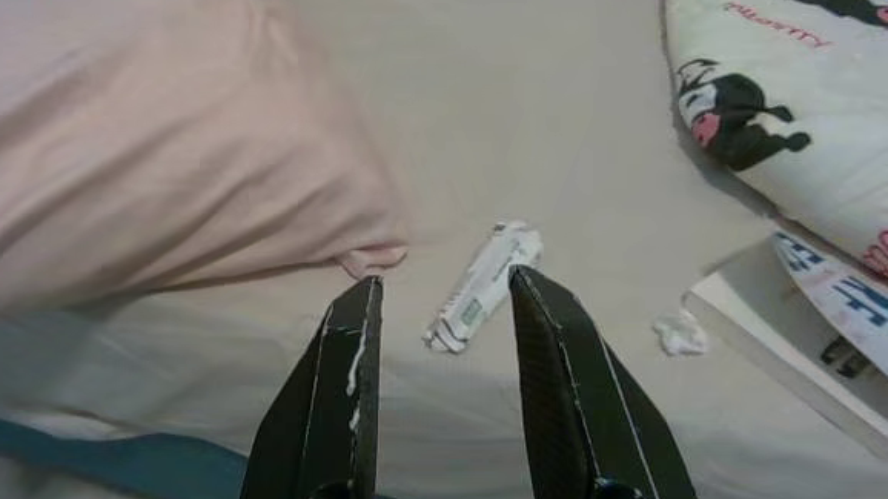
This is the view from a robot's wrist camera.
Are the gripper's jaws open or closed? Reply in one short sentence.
The gripper's jaws are open.

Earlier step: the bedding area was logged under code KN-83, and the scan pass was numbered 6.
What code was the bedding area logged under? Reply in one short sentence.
The bedding area was logged under code KN-83.

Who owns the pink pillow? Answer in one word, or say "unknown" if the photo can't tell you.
Unknown

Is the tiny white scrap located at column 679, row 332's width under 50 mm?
Yes

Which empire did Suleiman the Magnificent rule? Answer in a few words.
The Ottoman Empire

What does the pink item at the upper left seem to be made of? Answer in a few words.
Soft fabric

